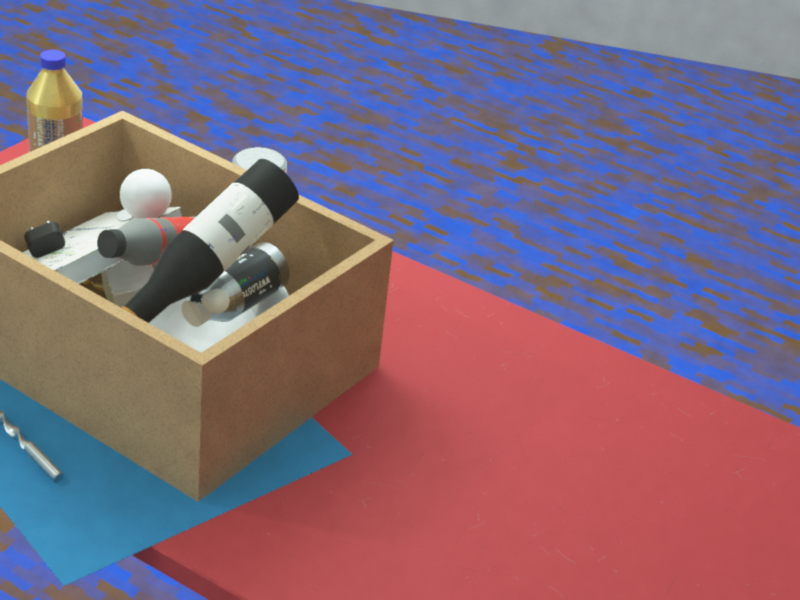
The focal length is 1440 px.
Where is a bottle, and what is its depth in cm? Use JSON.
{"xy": [243, 284], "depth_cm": 150.9}
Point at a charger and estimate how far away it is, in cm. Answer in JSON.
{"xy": [44, 239], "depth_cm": 155.8}
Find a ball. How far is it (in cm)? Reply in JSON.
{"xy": [145, 194], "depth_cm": 157.8}
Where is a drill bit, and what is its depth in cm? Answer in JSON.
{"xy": [32, 450], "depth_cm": 143.8}
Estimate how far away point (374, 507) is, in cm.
143.8
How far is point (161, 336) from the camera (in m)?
1.352
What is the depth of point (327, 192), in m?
3.747
